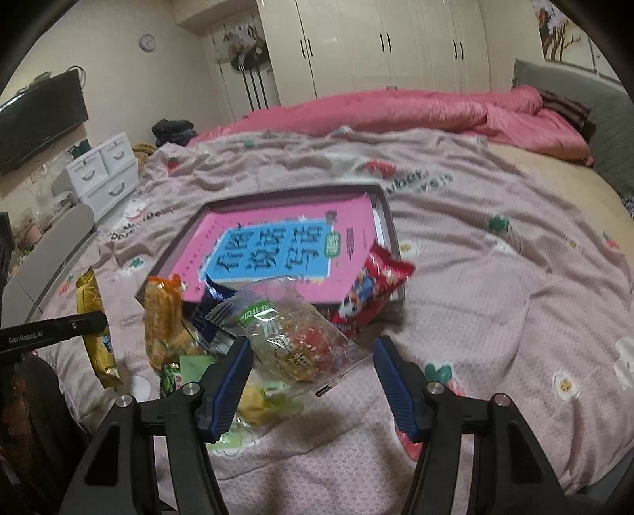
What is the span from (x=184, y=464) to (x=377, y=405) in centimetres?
14.7

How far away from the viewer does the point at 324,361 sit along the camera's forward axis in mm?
115

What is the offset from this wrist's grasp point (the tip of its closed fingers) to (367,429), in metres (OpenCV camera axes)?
(0.036, 0.070, 0.014)

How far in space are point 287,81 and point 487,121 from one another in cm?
220.4

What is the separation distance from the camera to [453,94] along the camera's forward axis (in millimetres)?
927

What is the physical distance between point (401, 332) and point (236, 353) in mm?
147

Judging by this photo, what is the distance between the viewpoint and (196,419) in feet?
0.200

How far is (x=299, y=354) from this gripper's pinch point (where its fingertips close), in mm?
23

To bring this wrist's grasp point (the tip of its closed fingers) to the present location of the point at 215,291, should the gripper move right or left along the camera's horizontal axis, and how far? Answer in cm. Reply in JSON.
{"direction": "left", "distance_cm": 8.2}

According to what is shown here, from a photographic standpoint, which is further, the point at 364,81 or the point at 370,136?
the point at 364,81

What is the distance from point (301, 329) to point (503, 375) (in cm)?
16.0

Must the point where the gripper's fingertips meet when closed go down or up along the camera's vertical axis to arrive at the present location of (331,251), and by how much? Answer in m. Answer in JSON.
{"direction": "up", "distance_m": 0.067}

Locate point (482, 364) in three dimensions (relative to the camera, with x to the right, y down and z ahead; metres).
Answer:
(0.118, 0.061, 0.134)

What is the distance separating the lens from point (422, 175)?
0.342 m

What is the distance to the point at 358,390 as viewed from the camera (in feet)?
0.553

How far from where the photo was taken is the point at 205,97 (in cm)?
223.8

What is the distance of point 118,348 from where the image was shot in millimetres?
220

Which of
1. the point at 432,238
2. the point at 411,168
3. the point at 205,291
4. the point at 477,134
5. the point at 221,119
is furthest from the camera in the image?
the point at 221,119

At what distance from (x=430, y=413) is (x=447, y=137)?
25.36 inches

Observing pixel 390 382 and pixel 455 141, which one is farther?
pixel 455 141

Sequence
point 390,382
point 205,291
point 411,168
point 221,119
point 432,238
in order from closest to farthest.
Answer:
1. point 390,382
2. point 205,291
3. point 432,238
4. point 411,168
5. point 221,119

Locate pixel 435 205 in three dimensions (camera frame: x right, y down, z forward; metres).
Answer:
(0.170, -0.101, 0.301)

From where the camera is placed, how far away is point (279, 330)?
11.3cm

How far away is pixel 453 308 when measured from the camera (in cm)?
18.9

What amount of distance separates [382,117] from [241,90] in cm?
298.7

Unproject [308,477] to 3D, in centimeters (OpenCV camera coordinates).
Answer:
(-0.4, 13.5, 12.3)
